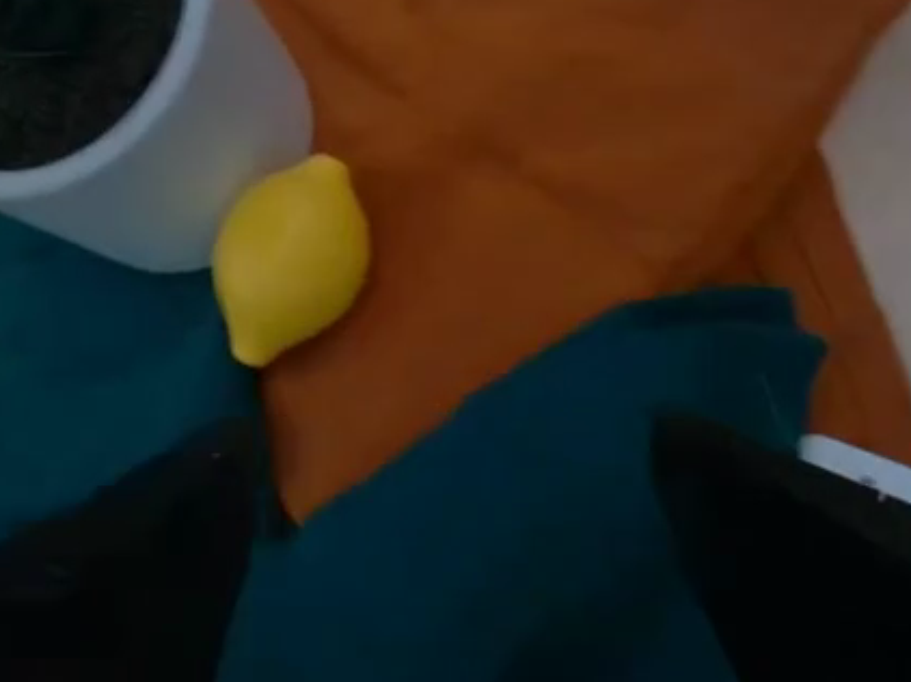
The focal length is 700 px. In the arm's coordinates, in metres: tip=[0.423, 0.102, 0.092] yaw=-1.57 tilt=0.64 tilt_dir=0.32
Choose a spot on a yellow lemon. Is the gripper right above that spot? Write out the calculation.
Yellow lemon: pixel (292, 260)
Spot straight below the gripper: (501, 473)
Gap right in the image ≈ -0.054 m
Gap up in the image ≈ 0.058 m
Image right, in the arm's axes = (cos(yaw), sin(yaw)) = (cos(-1.57), sin(-1.57)) = (0.001, -1.000)
Image up, in the arm's axes = (-sin(yaw), cos(yaw)) = (1.000, 0.001)
Move = gap right · image right + gap up · image up = -0.054 · (0.001, -1.000) + 0.058 · (1.000, 0.001) = (0.058, 0.054) m
Target = tip + move = (0.423, 0.102) + (0.058, 0.054) = (0.481, 0.156) m
Distance to move = √(0.058² + 0.054²) = 0.079 m
Lined up (within 0.02 m)? 0.079 ≥ 0.02, so no
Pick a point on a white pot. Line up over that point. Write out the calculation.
White pot: pixel (132, 128)
Spot straight below the gripper: (501, 473)
Gap right in the image ≈ -0.079 m
Gap up in the image ≈ 0.078 m
Image right, in the arm's axes = (cos(yaw), sin(yaw)) = (cos(-1.57), sin(-1.57)) = (0.001, -1.000)
Image up, in the arm's axes = (-sin(yaw), cos(yaw)) = (1.000, 0.001)
Move = gap right · image right + gap up · image up = -0.079 · (0.001, -1.000) + 0.078 · (1.000, 0.001) = (0.078, 0.079) m
Target = tip + move = (0.423, 0.102) + (0.078, 0.079) = (0.501, 0.181) m
Distance to move = √(0.078² + 0.079²) = 0.111 m
Lined up to begin with (within 0.02 m)? 0.111 ≥ 0.02, so no
